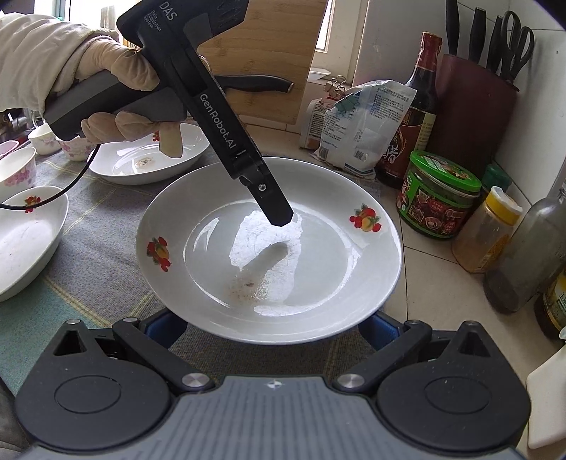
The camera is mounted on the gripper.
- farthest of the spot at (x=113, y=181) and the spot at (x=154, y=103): The spot at (x=113, y=181)
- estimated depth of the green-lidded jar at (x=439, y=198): 10.0 inches
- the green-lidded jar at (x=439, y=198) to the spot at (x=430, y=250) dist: 2.4 inches
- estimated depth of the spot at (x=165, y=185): 11.9 inches
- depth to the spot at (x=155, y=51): 4.4 inches
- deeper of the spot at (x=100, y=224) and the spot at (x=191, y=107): The spot at (x=100, y=224)
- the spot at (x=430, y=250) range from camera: 10.7 inches
